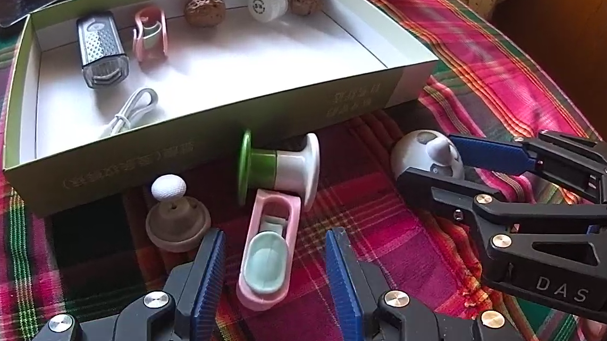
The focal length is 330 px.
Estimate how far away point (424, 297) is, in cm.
12.6
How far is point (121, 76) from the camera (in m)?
0.172
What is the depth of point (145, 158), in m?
0.125
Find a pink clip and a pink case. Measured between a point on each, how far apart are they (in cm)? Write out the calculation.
Pink clip: pixel (270, 244), depth: about 11.1 cm
Pink case: pixel (281, 205), depth: about 12.6 cm
Gap in the image plane: about 1.2 cm
Depth gap = 12.6 - 11.1 = 1.5 cm
Total distance = sqrt(gap in the image plane^2 + depth gap^2) = sqrt(1.2^2 + 1.5^2) = 1.9 cm
